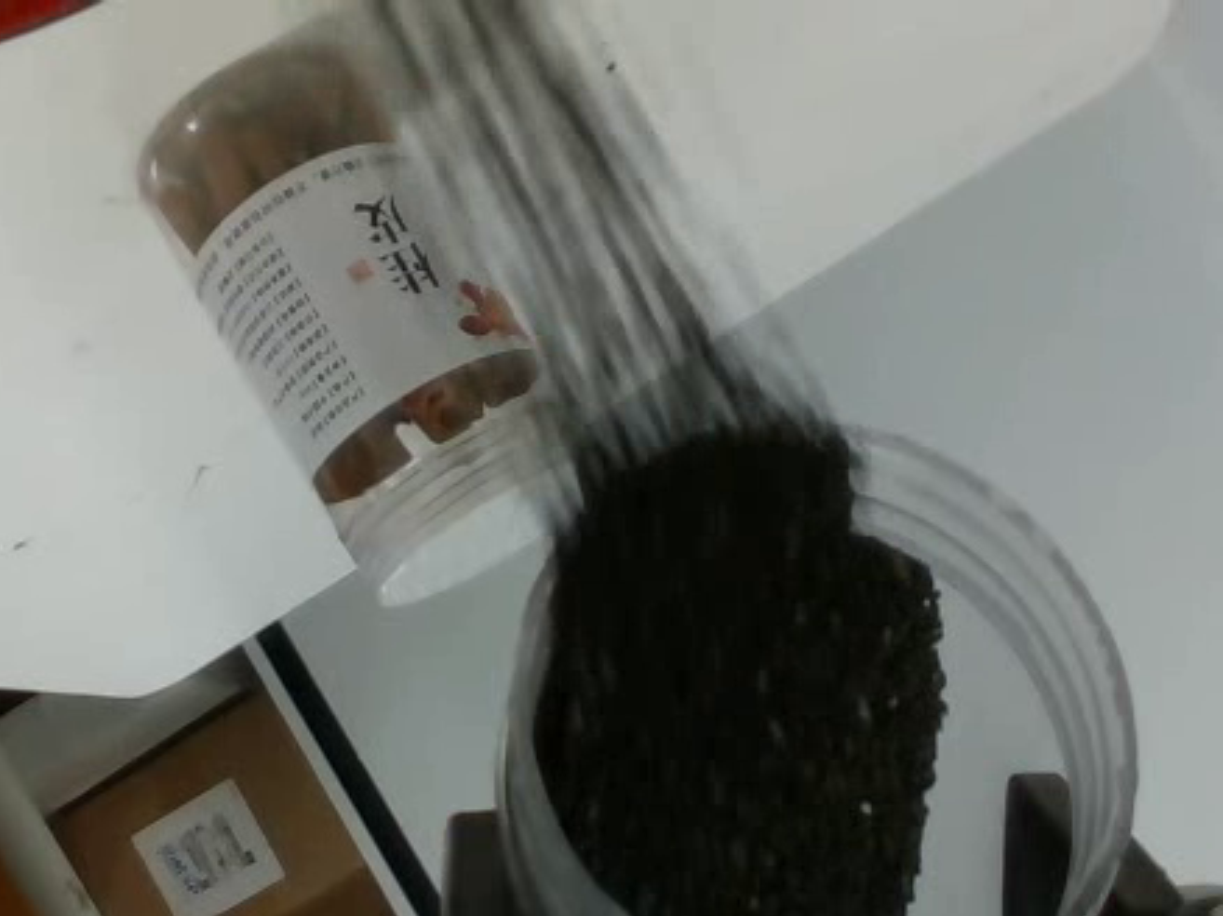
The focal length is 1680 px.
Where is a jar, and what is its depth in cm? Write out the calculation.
Position in the image: (383, 350)
Opposite edges: (221, 74), (505, 555)
Apparent size = √((505 − 221)² + (555 − 74)²) = 559 px
True size ≈ 12.7 cm
Depth = focal length × true size / apparent size = 1680 × 12.7 / 559 = 38.2 cm
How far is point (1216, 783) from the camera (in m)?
0.942
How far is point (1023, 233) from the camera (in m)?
0.965
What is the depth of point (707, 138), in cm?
59.0
